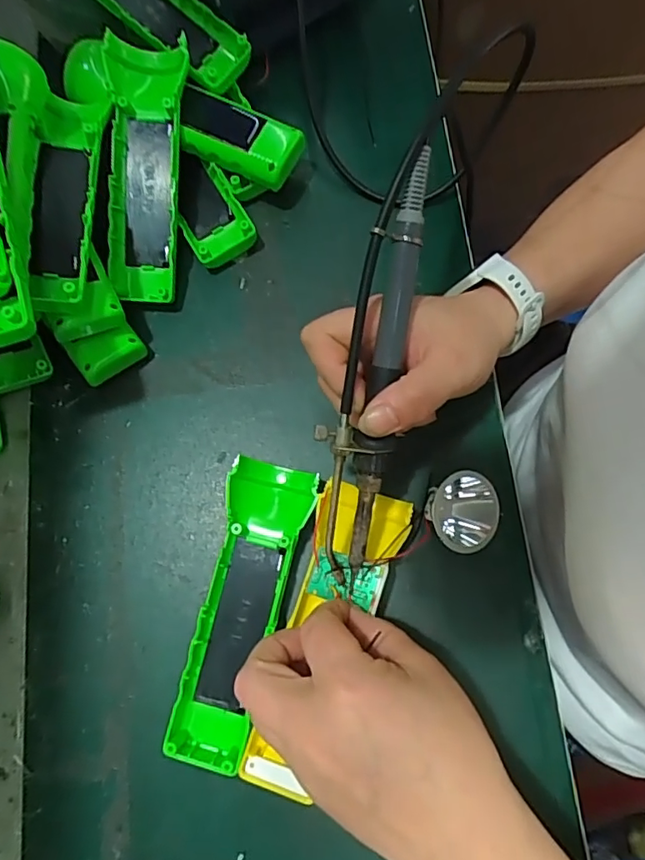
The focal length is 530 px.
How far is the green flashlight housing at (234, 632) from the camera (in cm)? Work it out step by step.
Endpoints: (277, 466), (202, 769)
Physical size: about 17.7 cm
Apparent size = sqrt((277 - 202)^2 + (769 - 466)^2) = 312 px
Distance from the camera = focal length * physical size / apparent size = 530 * 17.7 / 312 = 30.1 cm
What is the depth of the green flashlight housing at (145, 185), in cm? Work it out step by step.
Endpoints: (147, 51), (147, 304)
Physical size: about 16.4 cm
Apparent size = 304 - 51 = 253 px
Distance from the camera = focal length * physical size / apparent size = 530 * 16.4 / 253 = 34.4 cm
